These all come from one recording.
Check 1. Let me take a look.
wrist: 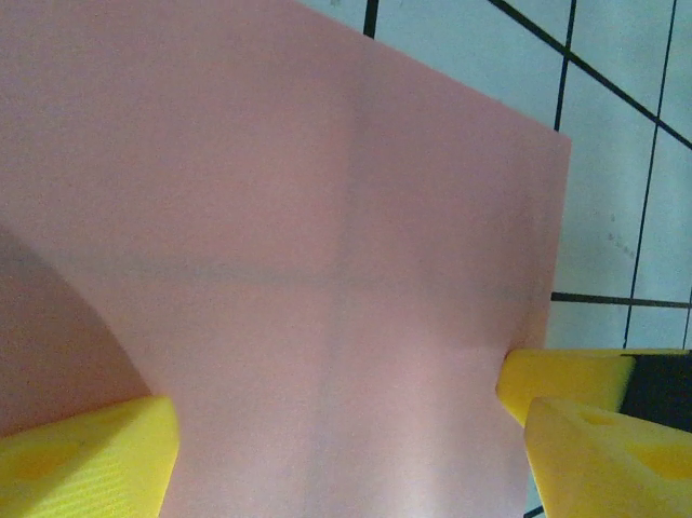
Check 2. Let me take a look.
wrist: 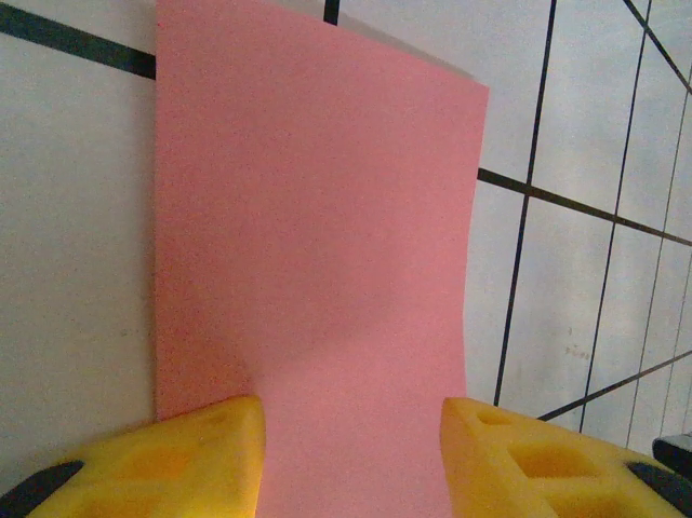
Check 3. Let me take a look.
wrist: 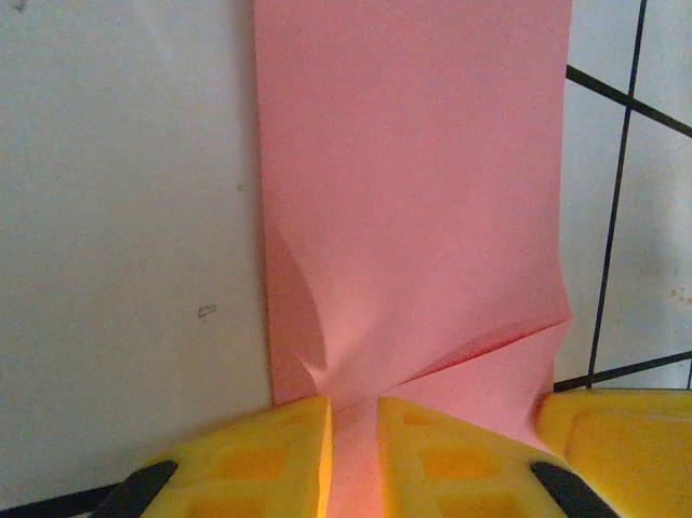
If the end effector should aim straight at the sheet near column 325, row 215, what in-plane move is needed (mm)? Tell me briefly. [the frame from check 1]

Adjust 6 millimetres left and 33 millimetres up.

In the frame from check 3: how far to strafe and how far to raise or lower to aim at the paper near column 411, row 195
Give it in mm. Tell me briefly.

It needs 14 millimetres right and 42 millimetres up.

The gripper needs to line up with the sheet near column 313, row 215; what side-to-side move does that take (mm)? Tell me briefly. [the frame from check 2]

About 8 millimetres left, I think.

